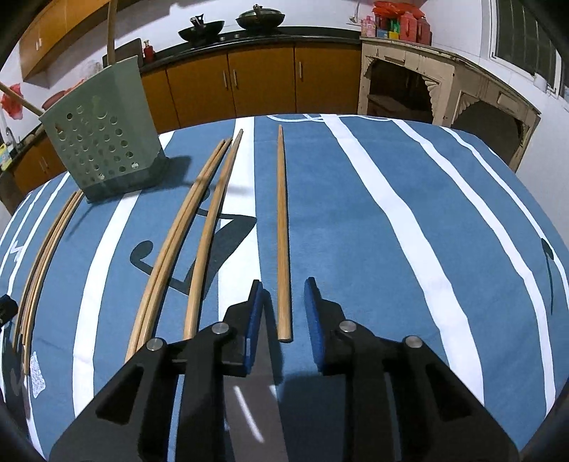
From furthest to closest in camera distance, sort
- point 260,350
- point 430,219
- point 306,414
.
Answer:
point 430,219 → point 260,350 → point 306,414

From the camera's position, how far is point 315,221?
0.166 metres

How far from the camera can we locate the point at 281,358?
0.103m

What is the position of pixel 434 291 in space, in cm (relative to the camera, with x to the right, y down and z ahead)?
(10.3, 4.2, 12.0)

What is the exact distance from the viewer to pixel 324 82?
108.7cm

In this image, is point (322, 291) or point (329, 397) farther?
point (322, 291)

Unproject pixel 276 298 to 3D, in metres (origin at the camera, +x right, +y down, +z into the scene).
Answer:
(-0.004, 0.041, 0.127)

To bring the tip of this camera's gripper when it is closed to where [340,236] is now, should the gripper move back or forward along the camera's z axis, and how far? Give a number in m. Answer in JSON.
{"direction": "forward", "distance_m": 0.026}

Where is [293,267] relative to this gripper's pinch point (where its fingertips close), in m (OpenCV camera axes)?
(0.005, -0.013, 0.011)

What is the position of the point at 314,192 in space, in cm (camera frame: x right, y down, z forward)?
(2.6, -3.3, 18.7)

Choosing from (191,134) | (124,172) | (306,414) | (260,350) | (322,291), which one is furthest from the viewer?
(191,134)

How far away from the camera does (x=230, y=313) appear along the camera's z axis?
0.090m

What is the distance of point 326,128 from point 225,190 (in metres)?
0.173

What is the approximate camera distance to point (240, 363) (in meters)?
0.064

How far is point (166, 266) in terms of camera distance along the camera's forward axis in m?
0.137

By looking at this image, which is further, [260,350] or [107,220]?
[107,220]

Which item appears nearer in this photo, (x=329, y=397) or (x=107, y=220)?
(x=329, y=397)

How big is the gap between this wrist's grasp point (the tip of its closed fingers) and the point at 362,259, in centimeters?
5.6

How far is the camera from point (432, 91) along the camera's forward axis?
510mm

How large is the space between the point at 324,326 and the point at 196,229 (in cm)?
12.6

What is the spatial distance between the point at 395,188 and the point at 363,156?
6.1 centimetres

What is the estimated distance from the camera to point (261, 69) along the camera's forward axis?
0.997m

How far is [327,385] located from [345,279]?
66mm

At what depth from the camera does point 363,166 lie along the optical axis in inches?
8.44

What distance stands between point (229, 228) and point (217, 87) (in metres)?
1.266

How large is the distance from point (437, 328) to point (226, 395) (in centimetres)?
13.1

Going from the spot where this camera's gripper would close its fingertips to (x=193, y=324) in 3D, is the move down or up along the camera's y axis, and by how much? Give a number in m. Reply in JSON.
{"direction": "down", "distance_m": 0.019}
